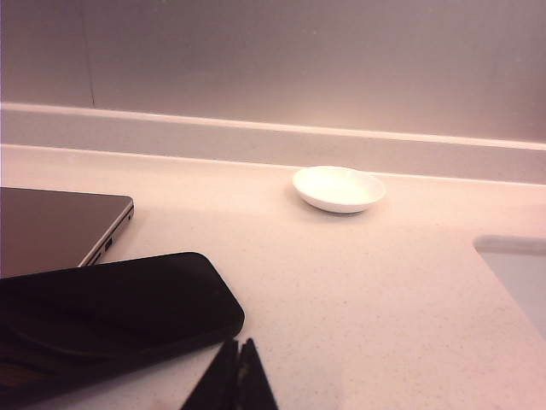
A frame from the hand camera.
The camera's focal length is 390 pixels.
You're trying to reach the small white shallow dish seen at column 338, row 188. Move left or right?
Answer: The answer is right.
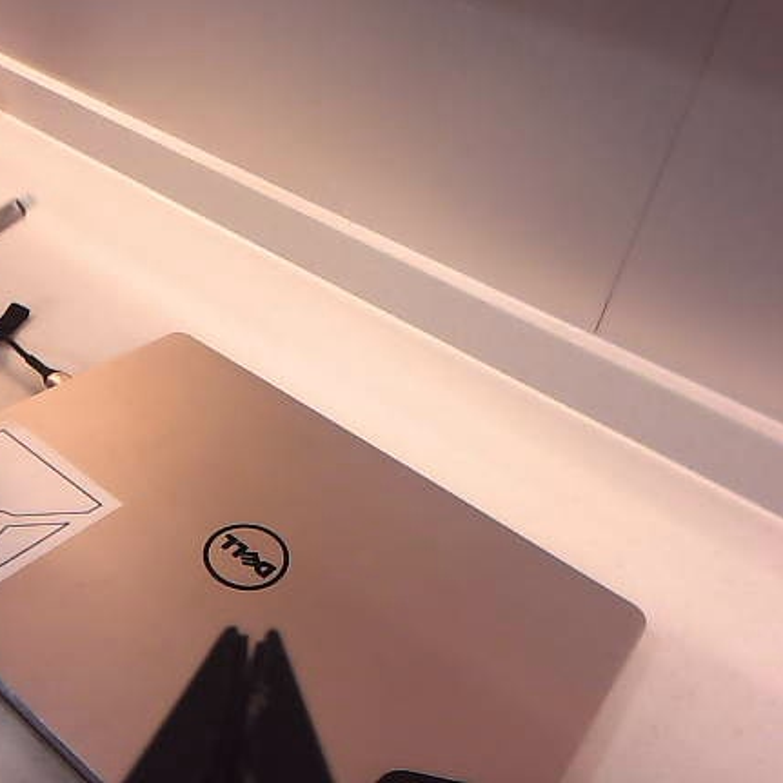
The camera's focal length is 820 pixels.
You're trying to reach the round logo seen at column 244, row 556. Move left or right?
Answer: The answer is left.
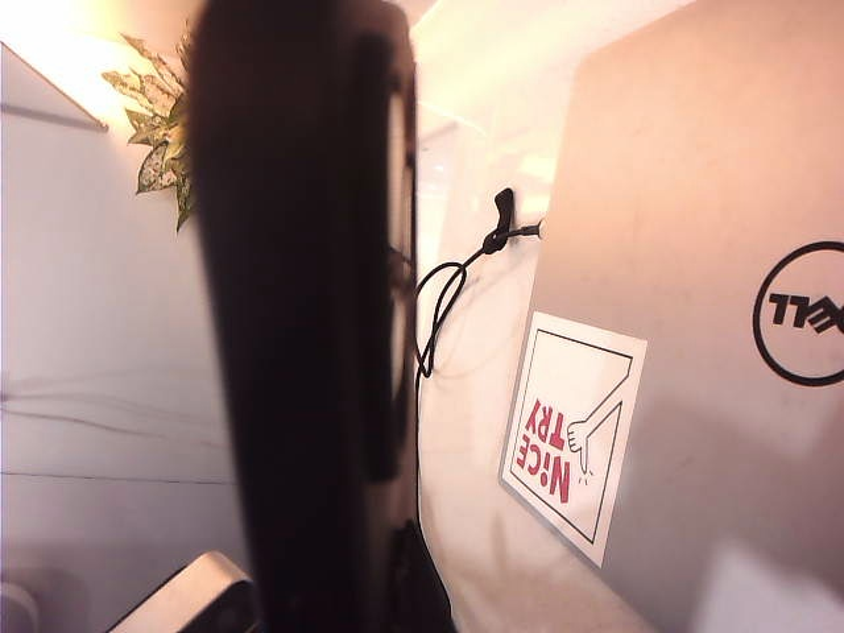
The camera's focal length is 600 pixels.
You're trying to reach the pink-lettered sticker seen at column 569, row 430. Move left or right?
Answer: The answer is right.
